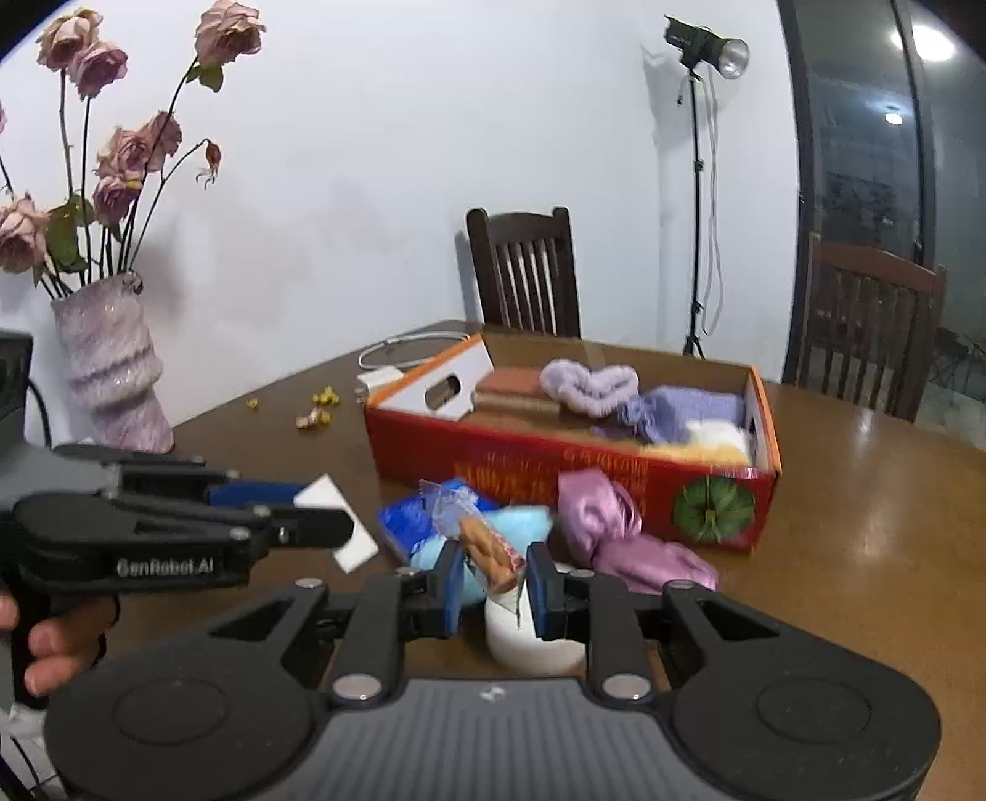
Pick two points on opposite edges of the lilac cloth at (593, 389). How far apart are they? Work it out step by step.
Physical size ≈ 10.1 cm
Opposite edges: (540, 384), (636, 394)
Size in the image = √((636 - 540)² + (394 - 384)²) = 97 px
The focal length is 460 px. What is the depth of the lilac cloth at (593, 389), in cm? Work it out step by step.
Depth = focal length · physical size / size in the image = 460 · 10.1 / 97 = 47.9 cm
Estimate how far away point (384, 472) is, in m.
0.41
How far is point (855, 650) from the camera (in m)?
0.20
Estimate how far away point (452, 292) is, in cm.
94.8
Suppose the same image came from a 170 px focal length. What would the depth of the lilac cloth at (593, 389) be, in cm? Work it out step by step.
Depth = focal length · physical size / size in the image = 170 · 10.1 / 97 = 17.7 cm
